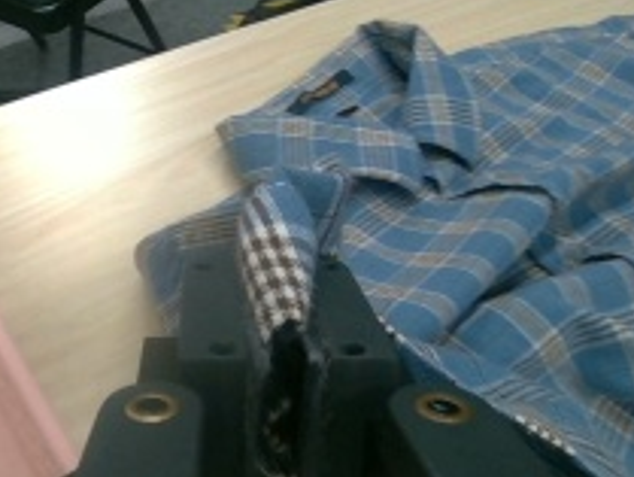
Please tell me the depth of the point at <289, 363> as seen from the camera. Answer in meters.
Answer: Close to 0.089 meters.
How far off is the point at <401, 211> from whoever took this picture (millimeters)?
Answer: The depth is 375 millimeters.
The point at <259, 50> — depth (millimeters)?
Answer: Approximately 471 millimeters.
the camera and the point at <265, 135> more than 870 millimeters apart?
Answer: No
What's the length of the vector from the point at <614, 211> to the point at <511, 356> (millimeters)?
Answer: Straight line: 147 millimeters.
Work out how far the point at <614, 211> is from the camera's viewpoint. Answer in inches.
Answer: It's 16.3 inches away.
